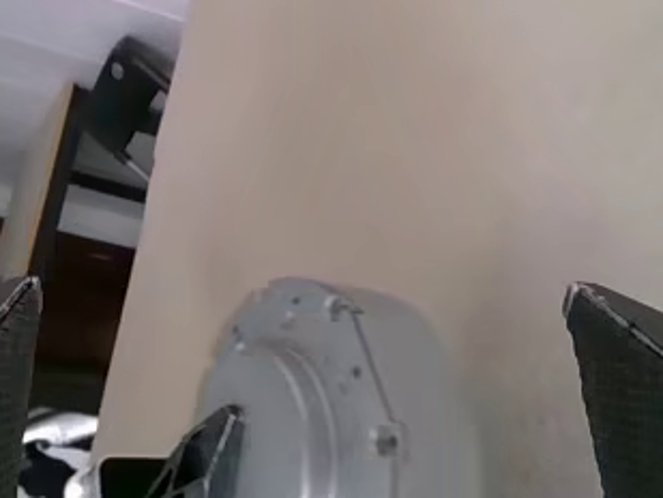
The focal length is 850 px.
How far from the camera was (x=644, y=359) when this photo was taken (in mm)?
93

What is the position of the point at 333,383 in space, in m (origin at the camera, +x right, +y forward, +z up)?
(0.000, 0.174, -0.027)

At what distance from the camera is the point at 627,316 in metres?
0.10

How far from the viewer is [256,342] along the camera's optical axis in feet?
0.65

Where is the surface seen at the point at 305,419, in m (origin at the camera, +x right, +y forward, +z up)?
(-0.005, 0.167, -0.033)

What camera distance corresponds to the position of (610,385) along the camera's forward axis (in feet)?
0.33

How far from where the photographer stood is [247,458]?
7.05 inches

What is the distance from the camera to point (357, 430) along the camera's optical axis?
165 mm

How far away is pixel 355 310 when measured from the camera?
18.3 cm

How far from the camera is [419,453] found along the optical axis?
16.4cm

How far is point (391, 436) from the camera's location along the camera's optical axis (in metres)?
0.16

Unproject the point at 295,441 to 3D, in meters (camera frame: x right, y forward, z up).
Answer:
(-0.008, 0.168, -0.037)
